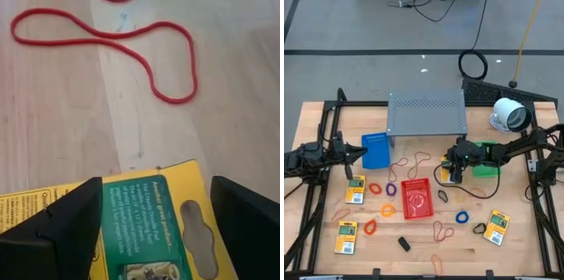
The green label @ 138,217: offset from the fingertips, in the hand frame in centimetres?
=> left 0.7 / down 1.6 / back 0.0
